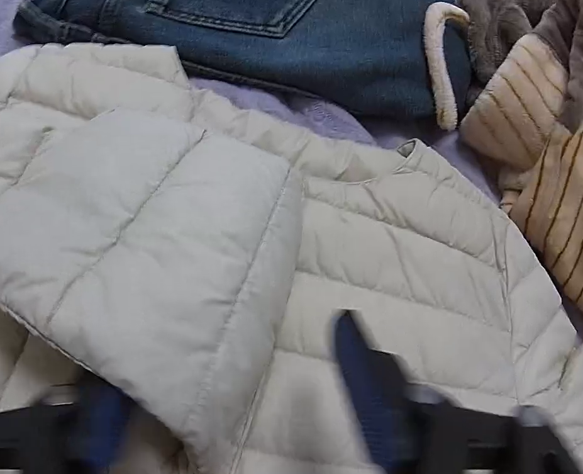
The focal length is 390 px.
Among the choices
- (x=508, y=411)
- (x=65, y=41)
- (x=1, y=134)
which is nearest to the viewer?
(x=1, y=134)

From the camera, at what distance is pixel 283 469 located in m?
0.142

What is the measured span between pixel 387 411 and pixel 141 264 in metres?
0.081

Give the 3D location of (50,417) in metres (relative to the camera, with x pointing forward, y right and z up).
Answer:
(0.066, -0.051, -0.041)

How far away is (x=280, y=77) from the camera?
27.4 cm

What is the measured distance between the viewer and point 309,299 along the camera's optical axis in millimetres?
186

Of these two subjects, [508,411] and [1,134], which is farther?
[508,411]

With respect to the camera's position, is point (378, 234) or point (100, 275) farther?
point (378, 234)

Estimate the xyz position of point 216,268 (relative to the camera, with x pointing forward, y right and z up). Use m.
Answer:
(0.126, -0.025, -0.010)

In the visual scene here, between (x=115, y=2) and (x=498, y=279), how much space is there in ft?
1.108

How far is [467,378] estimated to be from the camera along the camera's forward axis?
19.0 centimetres

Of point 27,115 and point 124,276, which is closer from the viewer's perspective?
point 124,276

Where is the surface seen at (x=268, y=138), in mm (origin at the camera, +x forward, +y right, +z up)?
(228, -13, 59)

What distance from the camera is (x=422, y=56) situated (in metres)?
0.291

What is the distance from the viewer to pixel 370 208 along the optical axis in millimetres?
223

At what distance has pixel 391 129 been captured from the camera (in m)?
0.308

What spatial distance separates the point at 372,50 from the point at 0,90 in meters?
0.274

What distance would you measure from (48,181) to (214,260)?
0.070 metres

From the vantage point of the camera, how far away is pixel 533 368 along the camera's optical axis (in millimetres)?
208

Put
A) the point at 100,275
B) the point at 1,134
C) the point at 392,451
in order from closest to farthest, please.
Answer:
the point at 392,451, the point at 100,275, the point at 1,134

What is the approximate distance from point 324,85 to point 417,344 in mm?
197

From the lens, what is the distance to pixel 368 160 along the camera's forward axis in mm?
244

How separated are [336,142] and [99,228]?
0.174 meters
